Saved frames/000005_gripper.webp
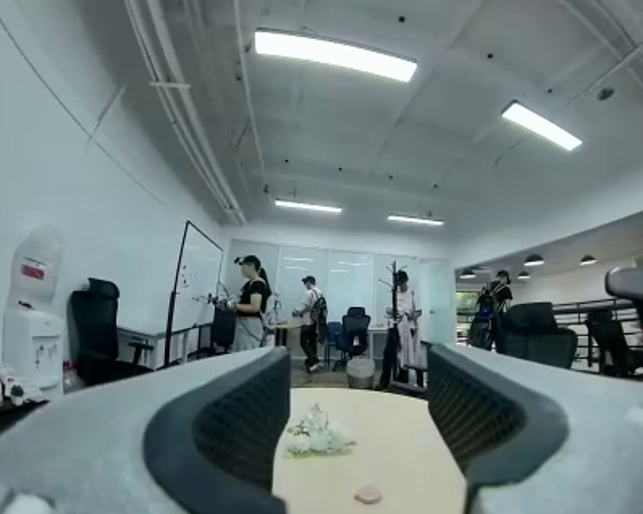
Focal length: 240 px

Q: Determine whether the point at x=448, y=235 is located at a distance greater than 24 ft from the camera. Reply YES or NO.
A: NO
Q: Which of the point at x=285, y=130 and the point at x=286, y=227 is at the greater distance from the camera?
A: The point at x=286, y=227, I'd say.
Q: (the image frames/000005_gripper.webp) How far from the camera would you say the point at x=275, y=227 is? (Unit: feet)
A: Roughly 17.5 ft from the viewpoint.
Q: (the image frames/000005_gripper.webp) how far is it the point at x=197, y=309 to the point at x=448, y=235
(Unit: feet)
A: Approximately 18.7 ft.
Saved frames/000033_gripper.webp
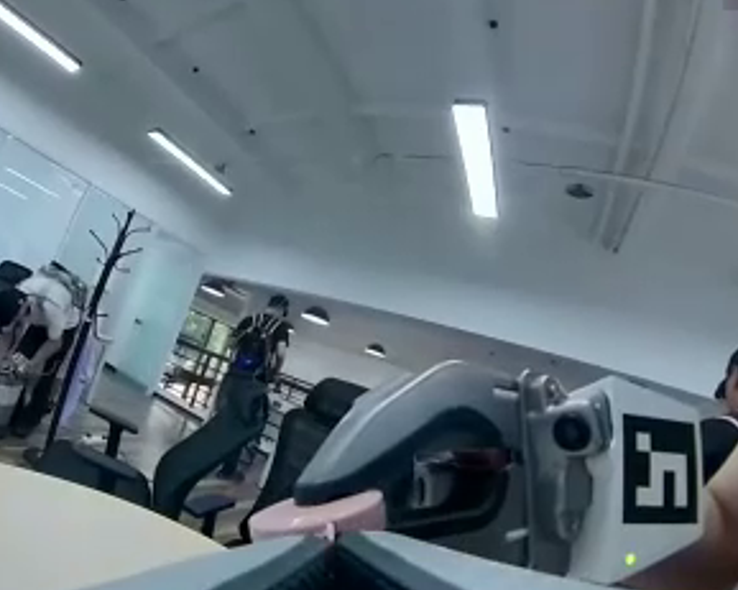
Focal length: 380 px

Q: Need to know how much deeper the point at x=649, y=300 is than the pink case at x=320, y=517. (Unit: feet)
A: Around 11.1 ft deeper.
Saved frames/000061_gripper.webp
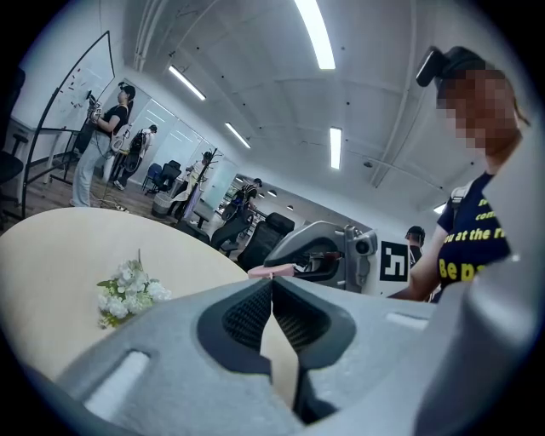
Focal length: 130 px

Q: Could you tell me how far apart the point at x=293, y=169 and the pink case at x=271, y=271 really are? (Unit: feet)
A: Best guess: 15.8 ft.
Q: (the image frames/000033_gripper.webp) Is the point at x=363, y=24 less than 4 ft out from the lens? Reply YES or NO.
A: NO
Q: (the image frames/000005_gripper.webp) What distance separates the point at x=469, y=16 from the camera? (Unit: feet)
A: Close to 4.3 ft.
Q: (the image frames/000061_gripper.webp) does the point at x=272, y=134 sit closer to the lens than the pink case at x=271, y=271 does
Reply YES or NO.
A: NO
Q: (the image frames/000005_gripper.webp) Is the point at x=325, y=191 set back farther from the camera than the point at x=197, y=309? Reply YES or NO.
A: YES
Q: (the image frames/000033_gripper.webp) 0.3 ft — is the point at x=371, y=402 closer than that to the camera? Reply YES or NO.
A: NO
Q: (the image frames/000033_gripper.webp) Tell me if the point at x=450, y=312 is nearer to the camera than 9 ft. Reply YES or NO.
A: NO
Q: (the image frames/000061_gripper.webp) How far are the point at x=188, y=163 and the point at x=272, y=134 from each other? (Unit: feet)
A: Looks like 10.3 ft.
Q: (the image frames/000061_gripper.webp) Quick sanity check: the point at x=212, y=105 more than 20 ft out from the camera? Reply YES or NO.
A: NO
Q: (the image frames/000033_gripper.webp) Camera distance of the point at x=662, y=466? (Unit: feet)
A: Depth: 0.5 ft.
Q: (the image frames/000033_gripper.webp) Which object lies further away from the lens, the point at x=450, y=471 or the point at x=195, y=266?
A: I think the point at x=195, y=266.
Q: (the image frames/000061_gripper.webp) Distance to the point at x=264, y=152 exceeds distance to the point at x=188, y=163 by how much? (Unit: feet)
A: By about 4.6 ft.
